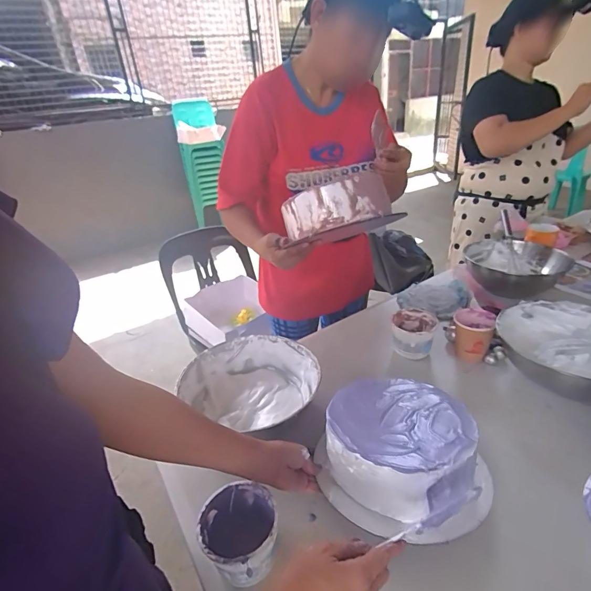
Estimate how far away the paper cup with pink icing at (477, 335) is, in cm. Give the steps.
Endpoints: (474, 308), (474, 362)
True span: about 11.3 cm
Apparent span = 362 - 308 = 54 px
Focal length: about 370 px
Distance = focal length * true span / apparent span = 370 * 11.3 / 54 = 77.4 cm
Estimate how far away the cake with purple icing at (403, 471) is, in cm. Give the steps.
Endpoints: (314, 461), (484, 461)
True span: about 23.5 cm
Apparent span = 484 - 314 = 170 px
Distance = focal length * true span / apparent span = 370 * 23.5 / 170 = 51.1 cm
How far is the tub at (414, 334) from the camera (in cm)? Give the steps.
Endpoints: (414, 309), (414, 360)
True span: about 11.0 cm
Apparent span = 360 - 309 = 51 px
Distance = focal length * true span / apparent span = 370 * 11.0 / 51 = 79.8 cm
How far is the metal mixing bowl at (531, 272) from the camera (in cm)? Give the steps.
Endpoints: (462, 252), (570, 269)
True span: about 28.8 cm
Apparent span = sqrt((570 - 462)^2 + (269 - 252)^2) = 109 px
Distance = focal length * true span / apparent span = 370 * 28.8 / 109 = 97.8 cm
